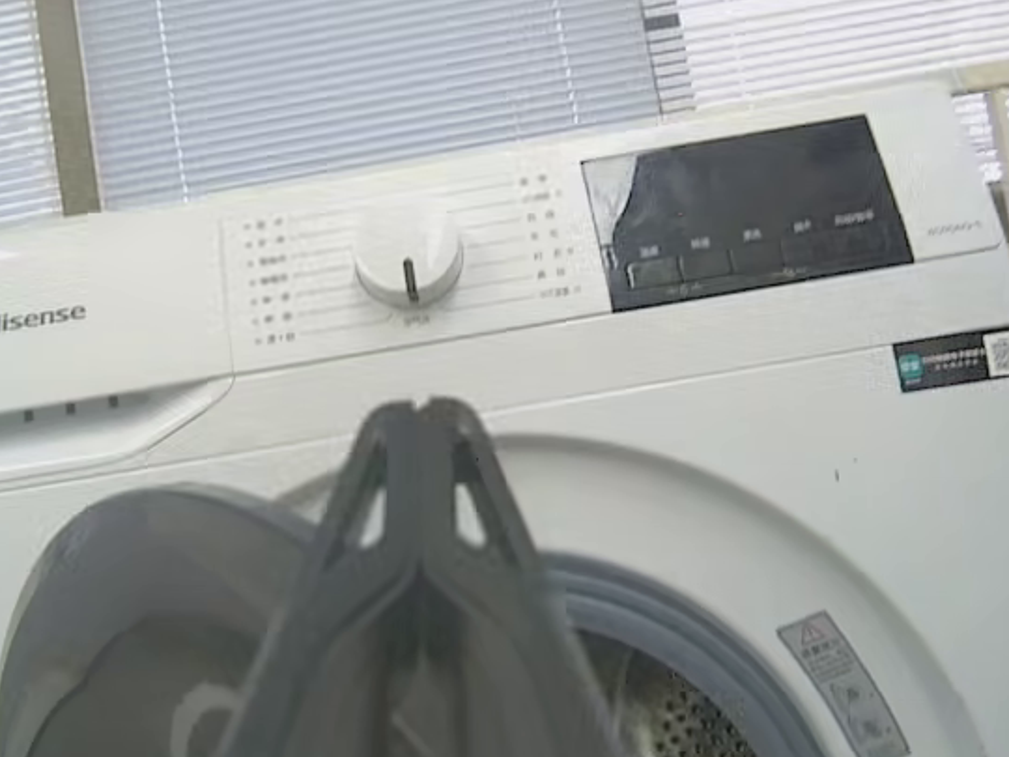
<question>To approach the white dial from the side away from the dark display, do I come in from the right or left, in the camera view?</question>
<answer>left</answer>
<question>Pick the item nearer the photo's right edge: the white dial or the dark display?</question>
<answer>the dark display</answer>
